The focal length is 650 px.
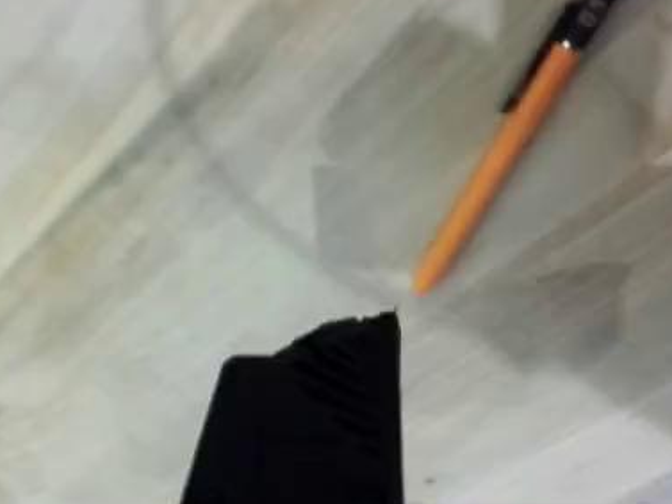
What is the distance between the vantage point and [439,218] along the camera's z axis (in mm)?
265

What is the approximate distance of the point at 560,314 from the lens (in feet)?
0.89

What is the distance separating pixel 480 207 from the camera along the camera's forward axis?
0.25m

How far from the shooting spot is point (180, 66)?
26.2cm

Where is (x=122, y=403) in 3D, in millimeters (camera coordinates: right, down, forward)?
(-109, 78, 343)

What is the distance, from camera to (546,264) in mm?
264

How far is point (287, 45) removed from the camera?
0.819 feet

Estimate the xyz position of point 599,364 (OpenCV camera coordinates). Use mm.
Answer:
(118, 50, 277)

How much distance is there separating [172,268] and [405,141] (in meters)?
0.12

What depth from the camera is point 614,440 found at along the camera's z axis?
293 millimetres

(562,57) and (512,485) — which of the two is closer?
(562,57)

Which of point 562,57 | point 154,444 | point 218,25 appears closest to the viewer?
point 562,57

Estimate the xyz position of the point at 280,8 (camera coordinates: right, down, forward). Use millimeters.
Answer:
(-19, -89, 245)

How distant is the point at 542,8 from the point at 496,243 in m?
0.09

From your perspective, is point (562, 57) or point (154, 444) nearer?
point (562, 57)

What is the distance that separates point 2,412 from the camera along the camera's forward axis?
0.36 m

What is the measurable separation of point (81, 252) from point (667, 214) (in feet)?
0.83

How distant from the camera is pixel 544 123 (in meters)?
0.24

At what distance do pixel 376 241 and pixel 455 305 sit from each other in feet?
0.15

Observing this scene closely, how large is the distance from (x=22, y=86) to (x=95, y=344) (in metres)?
0.12

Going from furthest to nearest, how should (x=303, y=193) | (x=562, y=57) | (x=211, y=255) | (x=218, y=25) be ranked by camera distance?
(x=211, y=255), (x=303, y=193), (x=218, y=25), (x=562, y=57)

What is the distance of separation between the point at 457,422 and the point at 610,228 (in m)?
0.12

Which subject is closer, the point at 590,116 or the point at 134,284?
the point at 590,116
